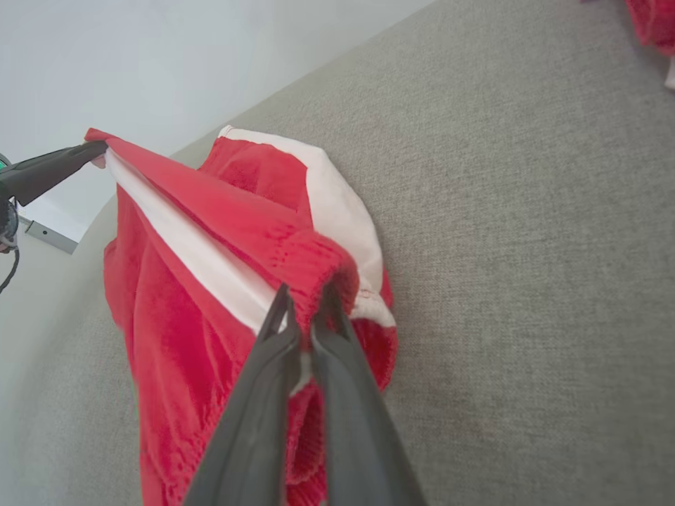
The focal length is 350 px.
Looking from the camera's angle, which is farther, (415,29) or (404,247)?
(415,29)

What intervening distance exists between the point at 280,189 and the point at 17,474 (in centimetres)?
41.1

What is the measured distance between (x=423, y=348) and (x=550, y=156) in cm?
9.2

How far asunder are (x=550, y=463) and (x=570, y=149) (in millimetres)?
114

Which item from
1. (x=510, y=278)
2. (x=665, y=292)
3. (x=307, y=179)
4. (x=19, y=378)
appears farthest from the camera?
(x=19, y=378)

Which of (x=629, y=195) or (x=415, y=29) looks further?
(x=415, y=29)

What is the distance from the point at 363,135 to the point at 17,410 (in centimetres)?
51.2

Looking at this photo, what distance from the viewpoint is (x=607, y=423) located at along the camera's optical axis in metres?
0.093

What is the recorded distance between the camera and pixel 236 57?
52.8 centimetres

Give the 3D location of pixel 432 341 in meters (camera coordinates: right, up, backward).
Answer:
(0.036, -0.034, -0.130)

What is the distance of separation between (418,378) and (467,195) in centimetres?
8.1

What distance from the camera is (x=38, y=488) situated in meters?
0.270

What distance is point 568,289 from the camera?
114 mm

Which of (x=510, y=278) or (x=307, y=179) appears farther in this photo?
(x=307, y=179)

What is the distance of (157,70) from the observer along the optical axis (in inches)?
22.41

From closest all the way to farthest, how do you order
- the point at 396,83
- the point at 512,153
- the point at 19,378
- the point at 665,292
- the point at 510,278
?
1. the point at 665,292
2. the point at 510,278
3. the point at 512,153
4. the point at 396,83
5. the point at 19,378

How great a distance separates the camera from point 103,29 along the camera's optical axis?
1.729ft

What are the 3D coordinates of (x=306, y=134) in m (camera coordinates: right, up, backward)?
(-0.024, 0.092, -0.274)

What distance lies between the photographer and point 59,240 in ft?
3.418

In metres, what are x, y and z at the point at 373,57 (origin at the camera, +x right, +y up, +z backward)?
(0.029, 0.157, -0.288)

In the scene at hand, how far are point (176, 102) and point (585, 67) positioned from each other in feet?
2.059

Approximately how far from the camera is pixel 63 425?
28.1cm

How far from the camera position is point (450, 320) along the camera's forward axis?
0.130 metres
